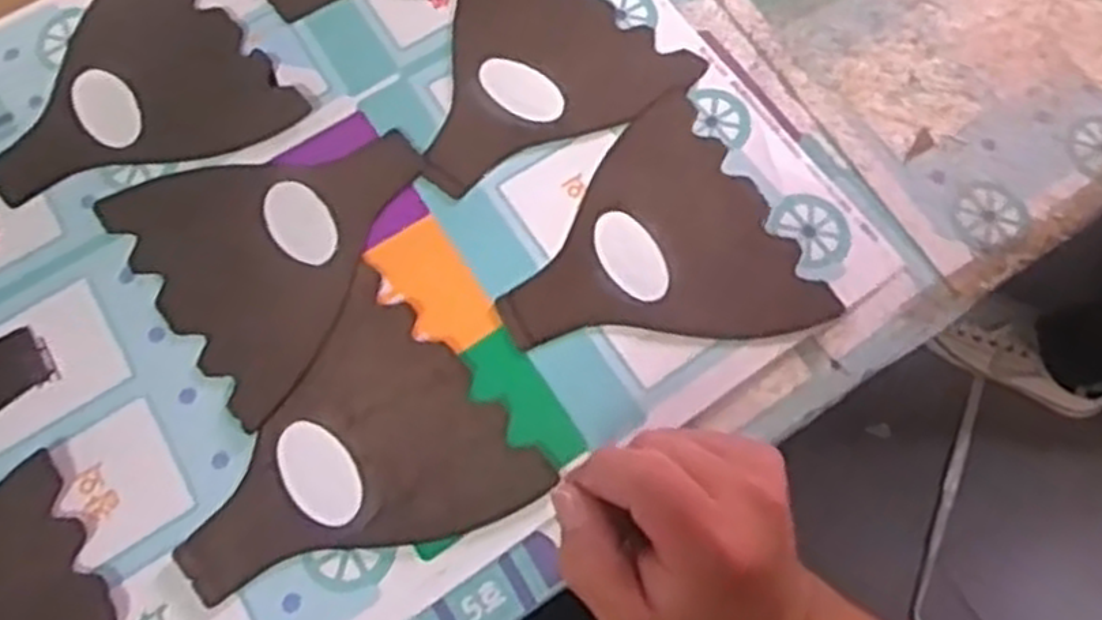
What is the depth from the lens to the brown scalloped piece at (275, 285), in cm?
50.5
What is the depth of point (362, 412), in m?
0.443
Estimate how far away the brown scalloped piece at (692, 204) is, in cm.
49.2
